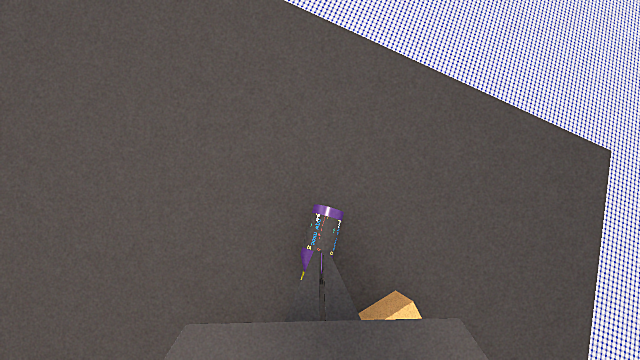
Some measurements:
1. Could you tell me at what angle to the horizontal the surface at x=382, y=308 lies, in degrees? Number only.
90
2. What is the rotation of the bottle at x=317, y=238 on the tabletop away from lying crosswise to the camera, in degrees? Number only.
75
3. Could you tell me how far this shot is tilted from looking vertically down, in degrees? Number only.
13
